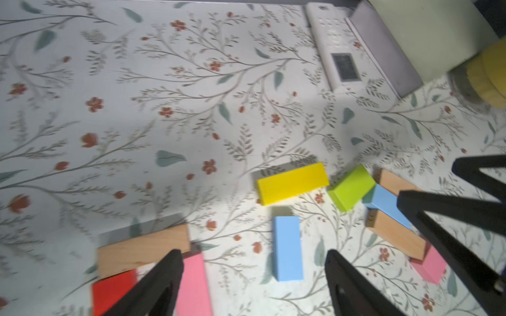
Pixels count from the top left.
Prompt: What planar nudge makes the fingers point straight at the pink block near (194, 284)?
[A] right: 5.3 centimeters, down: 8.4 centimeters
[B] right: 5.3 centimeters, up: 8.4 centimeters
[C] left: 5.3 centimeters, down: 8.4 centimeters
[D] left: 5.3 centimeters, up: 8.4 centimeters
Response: [C] left: 5.3 centimeters, down: 8.4 centimeters

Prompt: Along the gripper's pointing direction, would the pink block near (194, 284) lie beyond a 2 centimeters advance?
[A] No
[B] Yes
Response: [B] Yes

